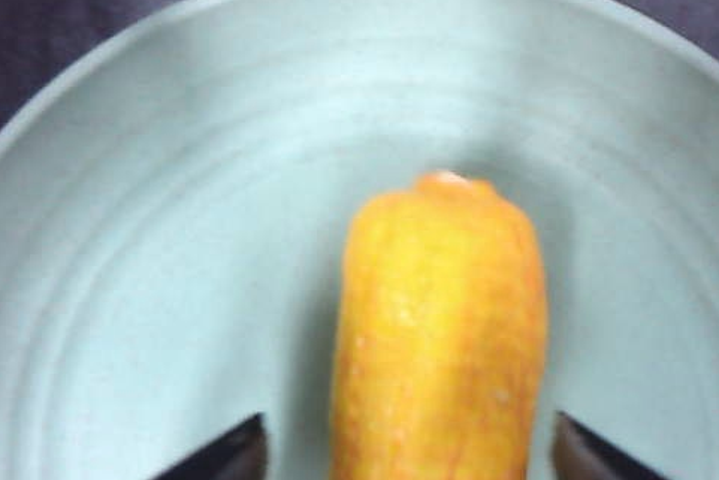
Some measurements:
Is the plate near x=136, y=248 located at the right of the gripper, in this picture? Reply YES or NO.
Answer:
NO
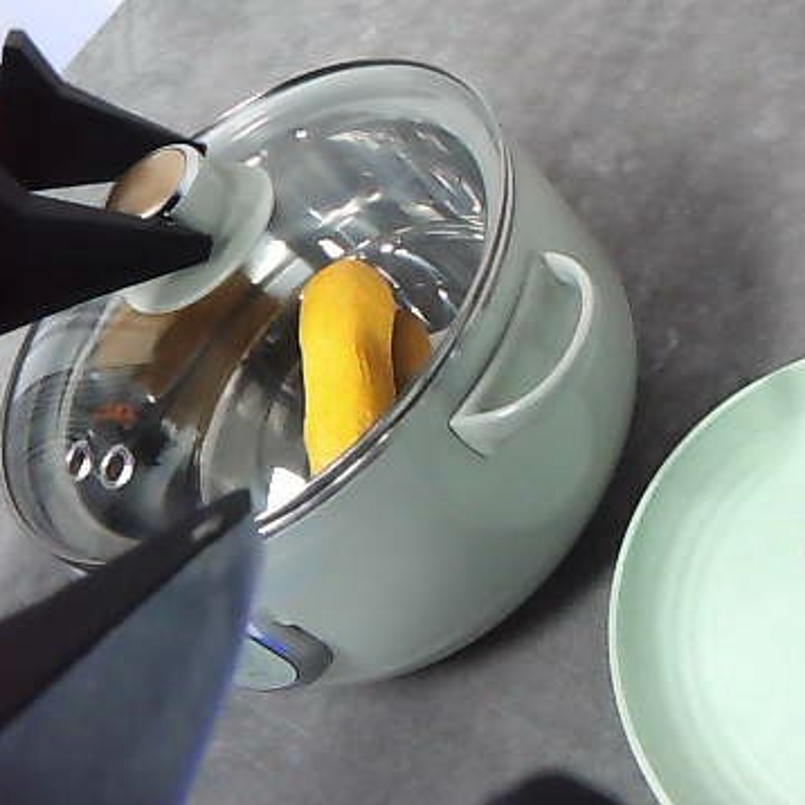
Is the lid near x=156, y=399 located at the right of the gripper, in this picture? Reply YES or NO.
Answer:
NO
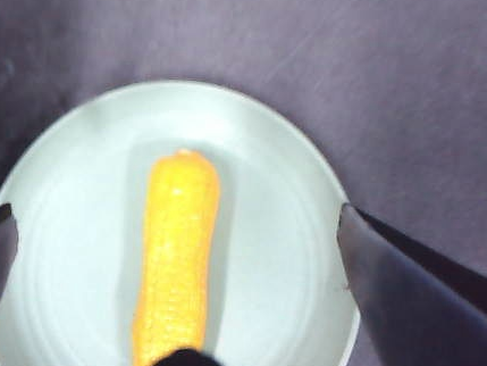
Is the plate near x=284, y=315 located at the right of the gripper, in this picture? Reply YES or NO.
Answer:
YES
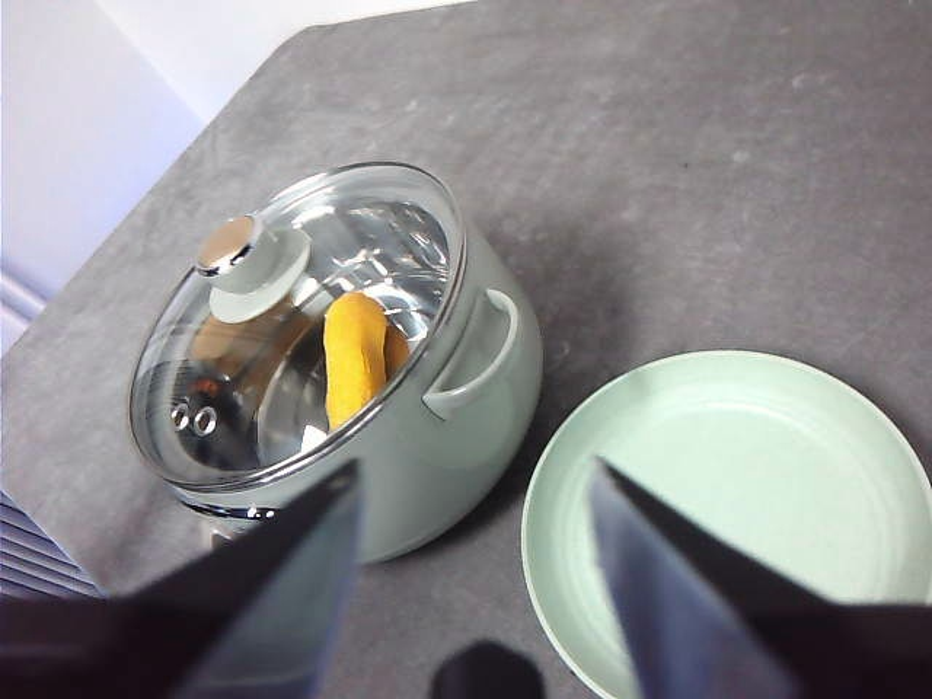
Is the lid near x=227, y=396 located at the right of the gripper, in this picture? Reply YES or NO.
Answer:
NO
